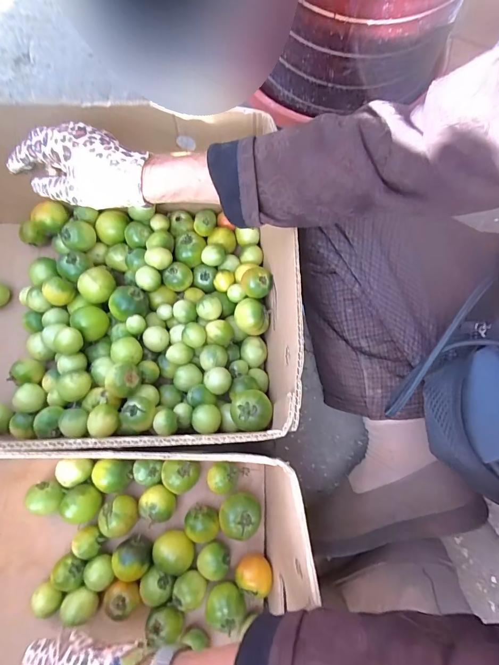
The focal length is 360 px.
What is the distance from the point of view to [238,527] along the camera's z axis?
425 mm

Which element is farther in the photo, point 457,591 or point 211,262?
point 211,262

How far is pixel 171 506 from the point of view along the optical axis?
445mm

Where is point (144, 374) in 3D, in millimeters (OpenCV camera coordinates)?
(-135, 54, 465)

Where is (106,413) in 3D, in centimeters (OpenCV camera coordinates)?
(-16.4, 9.2, 41.5)

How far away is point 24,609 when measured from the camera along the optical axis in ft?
1.437

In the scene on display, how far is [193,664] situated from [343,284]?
0.359 meters

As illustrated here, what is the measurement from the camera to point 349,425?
0.519 metres

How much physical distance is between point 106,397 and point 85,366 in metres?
0.061

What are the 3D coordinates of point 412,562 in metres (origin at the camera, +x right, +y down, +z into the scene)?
(0.177, 0.250, 0.393)

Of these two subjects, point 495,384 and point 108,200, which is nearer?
point 495,384

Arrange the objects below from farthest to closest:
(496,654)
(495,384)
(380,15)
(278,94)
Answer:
(278,94) → (380,15) → (495,384) → (496,654)

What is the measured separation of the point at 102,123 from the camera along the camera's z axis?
0.414 meters

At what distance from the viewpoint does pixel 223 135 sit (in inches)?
16.76

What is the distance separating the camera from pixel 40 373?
0.488 m

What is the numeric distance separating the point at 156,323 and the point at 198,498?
24.1 centimetres

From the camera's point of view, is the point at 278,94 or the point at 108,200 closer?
the point at 108,200

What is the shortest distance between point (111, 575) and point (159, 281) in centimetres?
36.8

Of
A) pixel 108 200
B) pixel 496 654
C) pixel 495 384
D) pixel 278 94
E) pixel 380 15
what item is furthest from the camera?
pixel 278 94

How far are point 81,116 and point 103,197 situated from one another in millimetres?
133

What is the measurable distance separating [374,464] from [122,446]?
0.928ft

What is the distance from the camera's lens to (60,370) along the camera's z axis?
1.525ft

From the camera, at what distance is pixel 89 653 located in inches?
10.88
